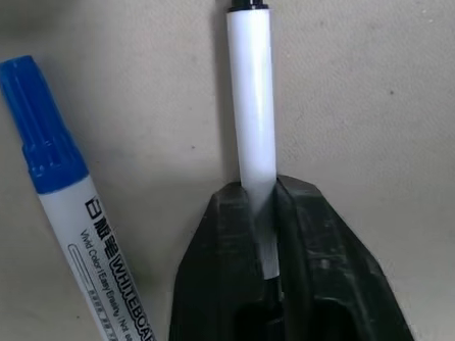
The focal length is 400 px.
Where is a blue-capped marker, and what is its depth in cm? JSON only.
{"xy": [73, 206], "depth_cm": 10.0}
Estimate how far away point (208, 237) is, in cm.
7.6
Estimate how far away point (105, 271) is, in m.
0.106
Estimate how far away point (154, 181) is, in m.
0.104
